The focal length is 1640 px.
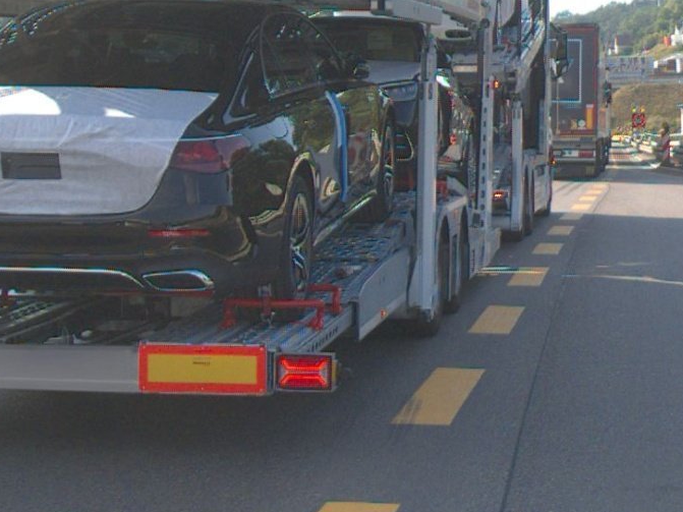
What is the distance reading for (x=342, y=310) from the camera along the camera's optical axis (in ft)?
27.7

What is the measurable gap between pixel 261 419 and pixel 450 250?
3780 mm

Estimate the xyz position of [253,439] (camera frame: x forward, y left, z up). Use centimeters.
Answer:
(788, 40, -81)

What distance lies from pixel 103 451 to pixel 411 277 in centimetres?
326

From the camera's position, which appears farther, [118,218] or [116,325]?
[116,325]

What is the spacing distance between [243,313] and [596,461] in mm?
1715

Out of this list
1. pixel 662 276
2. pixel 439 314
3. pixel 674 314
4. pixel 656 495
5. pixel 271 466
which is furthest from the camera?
pixel 662 276

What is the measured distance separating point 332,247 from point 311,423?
6.76ft

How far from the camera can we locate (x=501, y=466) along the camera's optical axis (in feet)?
23.9

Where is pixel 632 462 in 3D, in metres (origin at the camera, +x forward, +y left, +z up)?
(7.22, -1.28, -0.87)

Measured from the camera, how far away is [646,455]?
7.31 metres

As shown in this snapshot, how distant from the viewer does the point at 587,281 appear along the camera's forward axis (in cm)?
1497

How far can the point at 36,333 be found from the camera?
8.14 meters

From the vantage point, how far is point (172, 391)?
23.2 feet

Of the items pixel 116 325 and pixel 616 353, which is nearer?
pixel 116 325

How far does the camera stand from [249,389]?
277 inches

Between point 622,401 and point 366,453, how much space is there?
193cm

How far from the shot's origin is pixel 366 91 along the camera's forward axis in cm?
1205

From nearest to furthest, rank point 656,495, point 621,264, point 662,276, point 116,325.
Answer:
point 656,495, point 116,325, point 662,276, point 621,264

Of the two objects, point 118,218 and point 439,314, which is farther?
point 439,314

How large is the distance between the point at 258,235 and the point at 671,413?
2.42 metres

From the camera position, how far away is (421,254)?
1044cm

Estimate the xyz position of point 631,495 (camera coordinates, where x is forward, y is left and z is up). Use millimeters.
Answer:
(6600, -1162, -914)
